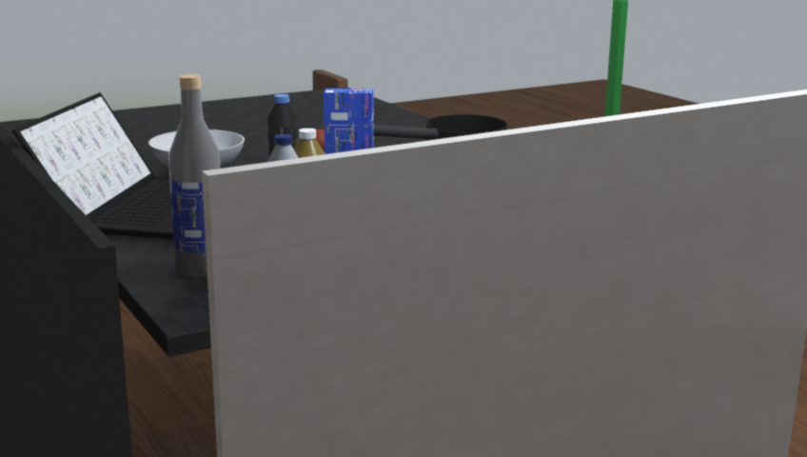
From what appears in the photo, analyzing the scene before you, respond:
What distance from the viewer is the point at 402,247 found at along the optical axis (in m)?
1.274

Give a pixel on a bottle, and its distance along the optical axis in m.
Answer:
(187, 181), 1.553 m

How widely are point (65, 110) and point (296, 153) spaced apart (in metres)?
0.429

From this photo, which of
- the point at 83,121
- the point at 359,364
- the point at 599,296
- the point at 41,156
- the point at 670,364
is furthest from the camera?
the point at 83,121

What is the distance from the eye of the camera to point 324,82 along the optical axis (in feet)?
10.454

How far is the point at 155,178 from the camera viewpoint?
6.777 feet

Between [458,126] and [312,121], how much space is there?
1.584 ft

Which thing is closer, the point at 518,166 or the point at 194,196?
the point at 518,166

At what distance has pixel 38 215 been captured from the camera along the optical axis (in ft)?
5.320

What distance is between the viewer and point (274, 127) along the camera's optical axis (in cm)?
216.0

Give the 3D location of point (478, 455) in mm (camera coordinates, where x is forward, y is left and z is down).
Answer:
(1439, -102, 310)

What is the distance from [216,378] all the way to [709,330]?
31.34 inches

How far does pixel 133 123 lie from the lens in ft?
8.403

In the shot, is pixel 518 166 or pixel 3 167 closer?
pixel 518 166

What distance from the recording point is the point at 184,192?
5.118ft

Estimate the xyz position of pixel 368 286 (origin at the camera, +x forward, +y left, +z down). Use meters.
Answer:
(1.266, 0.042, 0.069)

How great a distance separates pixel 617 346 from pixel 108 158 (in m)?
1.012

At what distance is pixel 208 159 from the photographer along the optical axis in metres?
1.553
